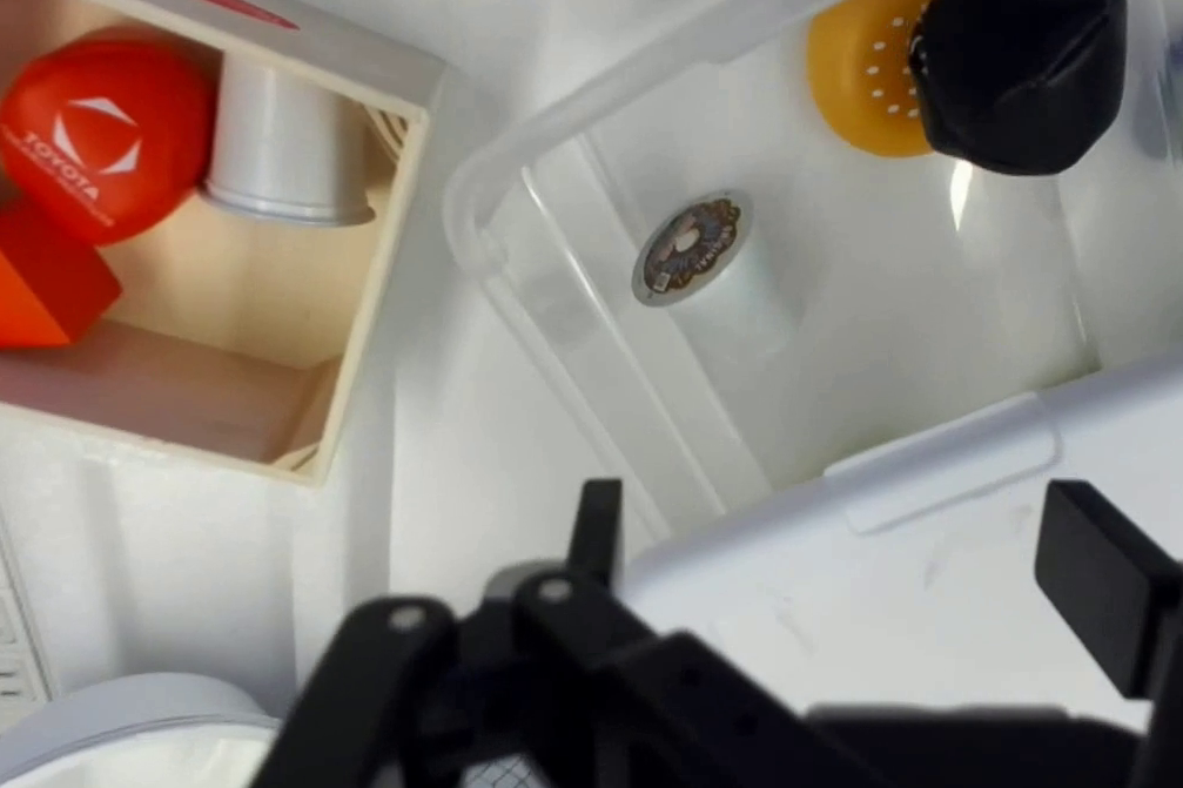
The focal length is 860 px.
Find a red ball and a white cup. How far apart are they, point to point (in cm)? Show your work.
Red ball: at (106, 108), depth ≈ 23.4 cm
White cup: at (289, 128), depth ≈ 24.4 cm
Offset across the image ≈ 4.5 cm
Depth offset = 24.4 - 23.4 = 1.0 cm
Distance = √(offset across the image² + depth offset²) = √(4.5² + 1.0²) = 4.6 cm
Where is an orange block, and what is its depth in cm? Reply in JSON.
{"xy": [18, 287], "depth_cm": 25.2}
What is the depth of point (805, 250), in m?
0.326
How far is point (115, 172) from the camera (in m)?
0.241
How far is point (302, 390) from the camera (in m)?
0.306
